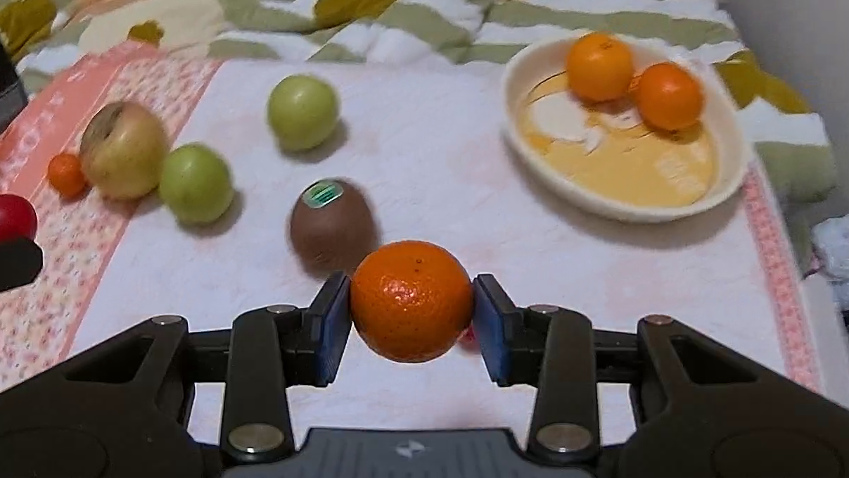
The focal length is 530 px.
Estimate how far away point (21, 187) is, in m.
0.366
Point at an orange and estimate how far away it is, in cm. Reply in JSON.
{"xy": [410, 292], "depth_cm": 12.7}
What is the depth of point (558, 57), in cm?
42.7
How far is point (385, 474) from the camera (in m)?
0.051
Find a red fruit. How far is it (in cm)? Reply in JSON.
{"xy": [0, 219], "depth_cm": 15.0}
